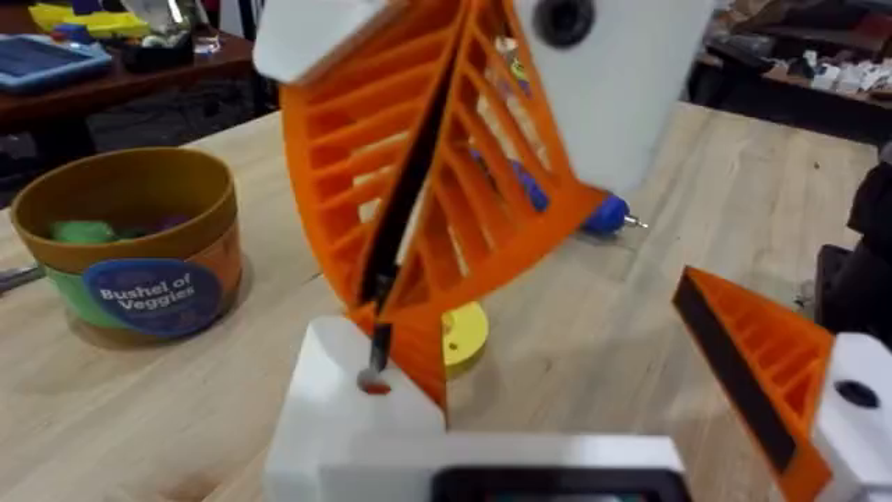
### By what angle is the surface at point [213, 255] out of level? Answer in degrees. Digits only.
84

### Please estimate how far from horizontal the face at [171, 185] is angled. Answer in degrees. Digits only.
83

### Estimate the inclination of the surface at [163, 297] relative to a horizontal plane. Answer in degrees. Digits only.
82

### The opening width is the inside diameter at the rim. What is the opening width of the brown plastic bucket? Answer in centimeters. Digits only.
13.8

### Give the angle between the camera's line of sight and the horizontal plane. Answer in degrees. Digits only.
35

